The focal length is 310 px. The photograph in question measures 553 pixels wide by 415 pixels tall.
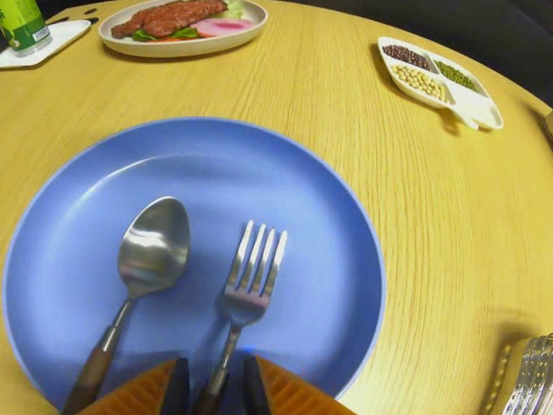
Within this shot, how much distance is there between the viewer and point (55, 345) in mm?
117

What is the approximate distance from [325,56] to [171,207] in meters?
0.275

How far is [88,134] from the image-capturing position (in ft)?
0.700

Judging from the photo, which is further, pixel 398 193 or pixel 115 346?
pixel 398 193

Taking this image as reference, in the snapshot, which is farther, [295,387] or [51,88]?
[51,88]

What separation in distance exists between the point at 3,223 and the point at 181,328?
163mm

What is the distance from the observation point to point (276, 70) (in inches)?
11.24

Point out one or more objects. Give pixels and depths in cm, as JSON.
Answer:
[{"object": "blue plate", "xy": [77, 287], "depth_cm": 14.0}, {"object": "tabletop", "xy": [459, 212], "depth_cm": 21.6}, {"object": "fork", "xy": [240, 307], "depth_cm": 14.5}, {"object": "food dish", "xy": [185, 44], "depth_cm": 25.3}]

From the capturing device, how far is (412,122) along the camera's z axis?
269 mm

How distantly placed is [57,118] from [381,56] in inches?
14.84

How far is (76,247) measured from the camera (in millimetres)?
152

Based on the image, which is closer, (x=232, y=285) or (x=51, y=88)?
(x=232, y=285)

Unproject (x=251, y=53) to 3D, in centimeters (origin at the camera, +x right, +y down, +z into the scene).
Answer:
(-1.8, -19.3, 30.1)

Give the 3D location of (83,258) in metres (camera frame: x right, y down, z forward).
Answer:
(-0.109, 0.031, 0.150)

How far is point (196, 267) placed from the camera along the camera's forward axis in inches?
6.32

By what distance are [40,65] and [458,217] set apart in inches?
19.16

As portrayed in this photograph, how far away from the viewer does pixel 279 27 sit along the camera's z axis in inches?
13.99

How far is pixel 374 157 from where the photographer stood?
0.234 m
